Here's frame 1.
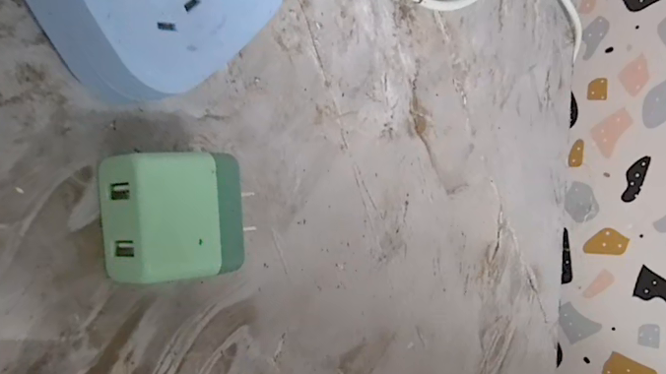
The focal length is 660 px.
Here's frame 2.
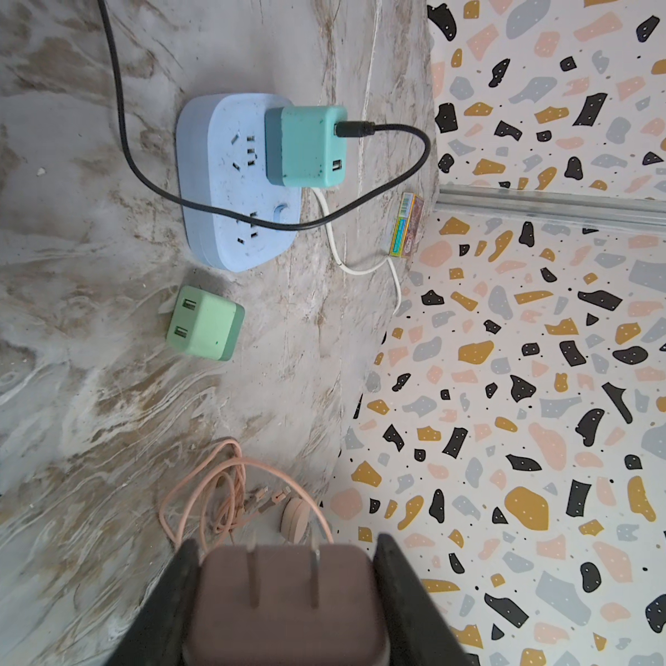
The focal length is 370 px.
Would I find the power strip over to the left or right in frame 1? left
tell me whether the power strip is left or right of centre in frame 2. left
